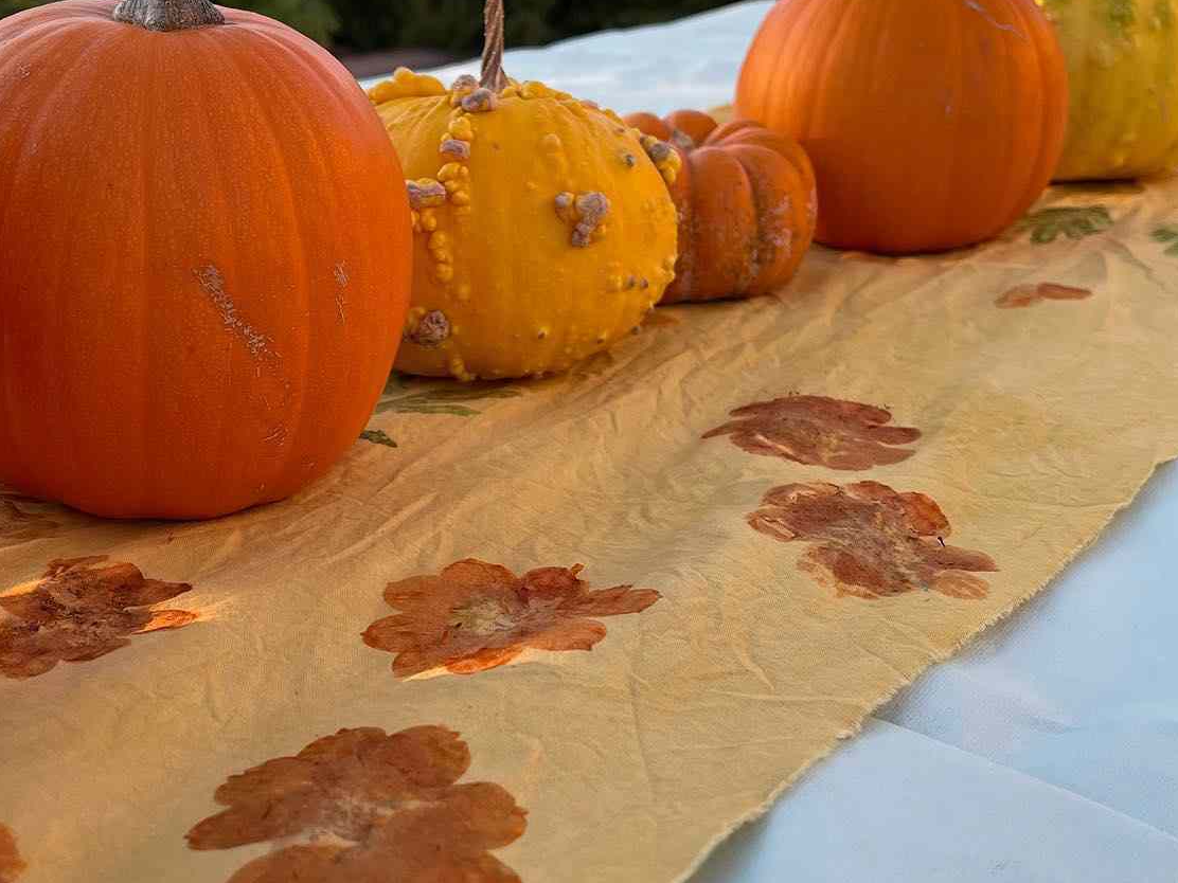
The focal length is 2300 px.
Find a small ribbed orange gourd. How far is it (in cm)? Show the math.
Position in the image: (734, 205)
Opposite edges: (710, 115), (755, 293)
Apparent size = √((755 - 710)² + (293 - 115)²) = 184 px
Physical size ≈ 7.1 cm
Depth = focal length × physical size / apparent size = 2300 × 7.1 / 184 = 88.8 cm
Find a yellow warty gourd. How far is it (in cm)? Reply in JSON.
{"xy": [522, 218], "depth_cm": 77.6}
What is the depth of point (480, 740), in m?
0.563
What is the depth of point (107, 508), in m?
0.685
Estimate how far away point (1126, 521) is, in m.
0.682
